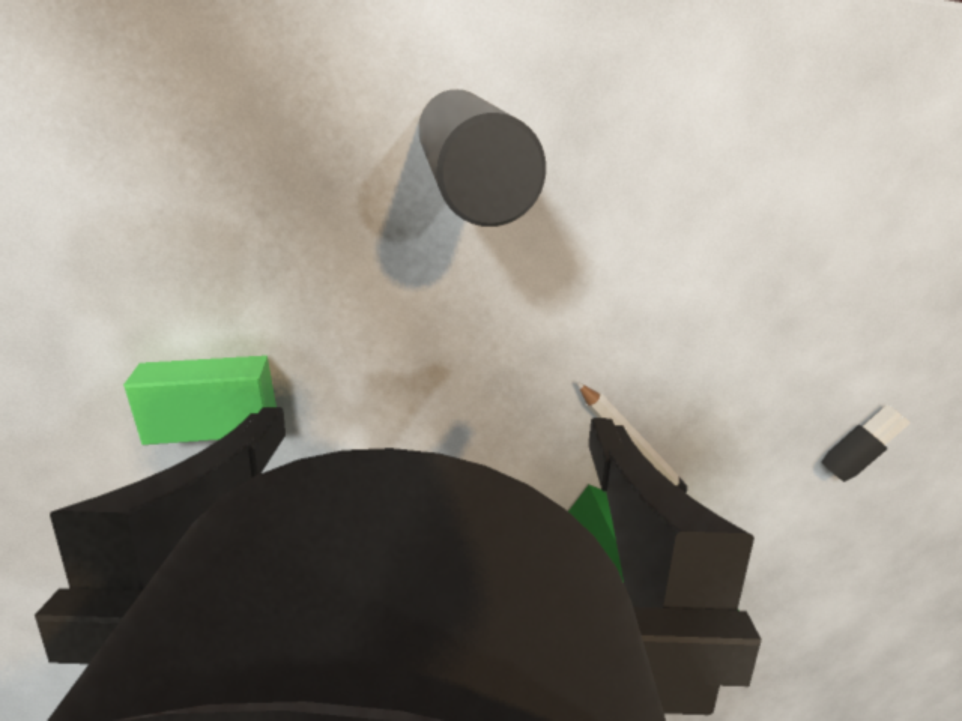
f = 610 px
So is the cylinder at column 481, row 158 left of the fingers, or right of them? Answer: Right
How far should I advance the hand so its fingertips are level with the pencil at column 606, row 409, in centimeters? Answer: 11.1 cm
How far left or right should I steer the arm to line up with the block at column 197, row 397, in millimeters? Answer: Left: 93 mm
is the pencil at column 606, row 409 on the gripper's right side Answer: Yep
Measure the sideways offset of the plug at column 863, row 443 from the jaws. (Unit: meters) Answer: Right: 0.189 m
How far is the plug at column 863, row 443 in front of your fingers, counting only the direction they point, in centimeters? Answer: 13.1 cm
